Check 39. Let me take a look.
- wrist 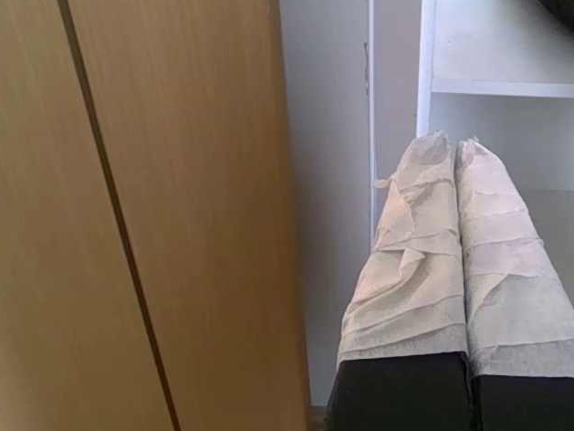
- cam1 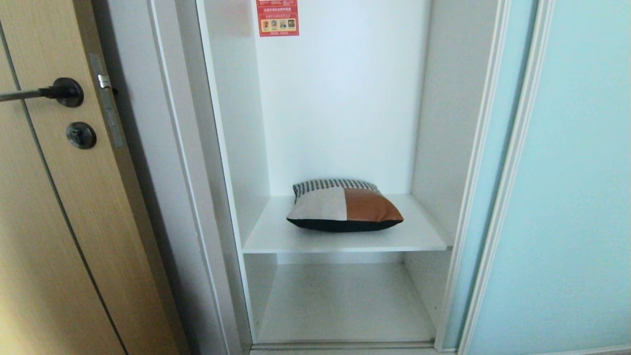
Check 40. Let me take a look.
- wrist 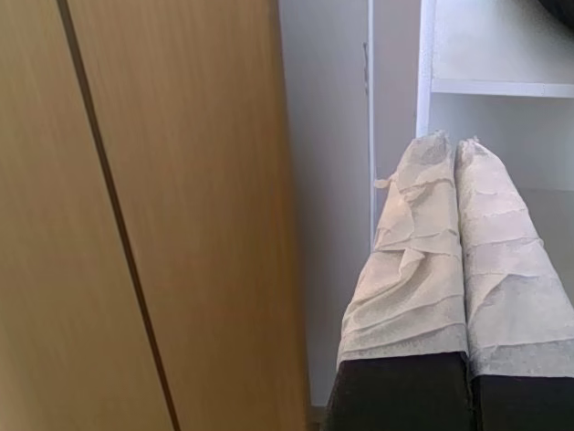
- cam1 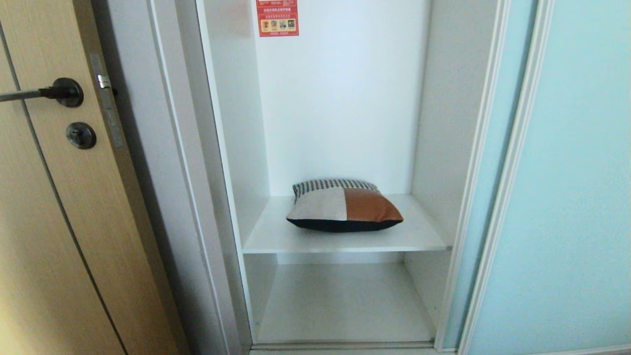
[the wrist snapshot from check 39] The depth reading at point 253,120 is 58.8cm.
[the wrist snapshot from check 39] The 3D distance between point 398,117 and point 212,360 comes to 37.9cm.
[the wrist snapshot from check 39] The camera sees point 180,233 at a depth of 68.1cm.
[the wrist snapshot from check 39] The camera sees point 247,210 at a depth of 64.5cm.
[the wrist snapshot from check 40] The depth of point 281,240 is 65.7cm.
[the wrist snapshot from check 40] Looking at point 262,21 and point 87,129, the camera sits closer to point 262,21.
